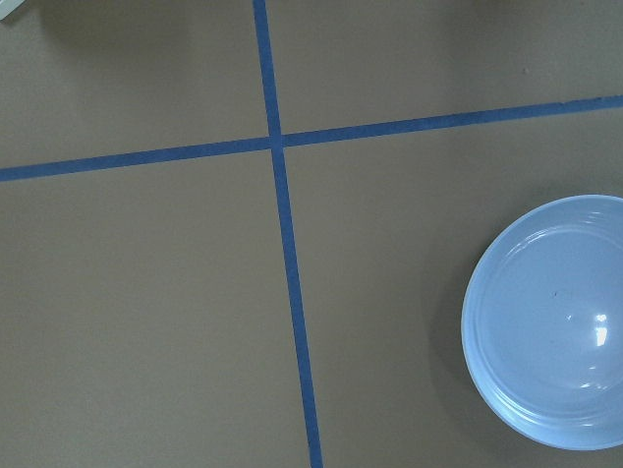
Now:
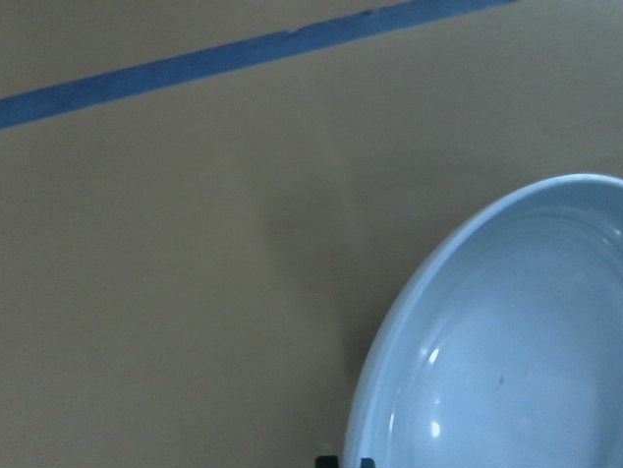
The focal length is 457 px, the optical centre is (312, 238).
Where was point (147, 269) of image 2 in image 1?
[435, 202]
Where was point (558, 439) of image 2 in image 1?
[610, 322]
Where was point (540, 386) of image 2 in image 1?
[605, 293]
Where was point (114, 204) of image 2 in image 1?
[428, 172]
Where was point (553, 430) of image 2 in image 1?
[608, 316]
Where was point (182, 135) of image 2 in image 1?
[461, 146]
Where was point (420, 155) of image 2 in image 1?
[564, 172]
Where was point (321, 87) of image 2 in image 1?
[525, 134]
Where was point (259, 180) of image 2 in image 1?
[490, 171]
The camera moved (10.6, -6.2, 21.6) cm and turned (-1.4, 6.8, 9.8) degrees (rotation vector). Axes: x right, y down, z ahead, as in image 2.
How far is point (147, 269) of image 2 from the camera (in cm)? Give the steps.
In image 1: (435, 202)
Lens distortion: small
Without the rotation = (435, 202) rotated by (1.4, -6.8, -9.8) degrees = (370, 176)
Shift in x = 370 − 147 = 223 px
Pixels from centre = 370 − 312 = 58 px
Depth = (focal length × move right − pixels from centre × move ahead) ÷ shift = (457 × 10.6 − 58 × 21.6) ÷ 223 = (4844.2 − 1252.8) ÷ 223 = 3591.4 ÷ 223 = 16.1 cm
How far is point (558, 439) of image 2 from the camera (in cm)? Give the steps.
In image 1: (610, 322)
Lens distortion: small
Without the rotation = (610, 322) rotated by (1.4, -6.8, -9.8) degrees = (546, 262)
Shift in y = 262 − 439 = -177 px
Pixels from centre = 262 − 238 = 24 px
Depth = (focal length × move down − pixels from centre × move ahead) ÷ shift = (457 × (-6.2) − 24 × 21.6) ÷ (-177) = (-2833.4 − 518.4) ÷ (-177) = -3351.8 ÷ (-177) = 18.9 cm
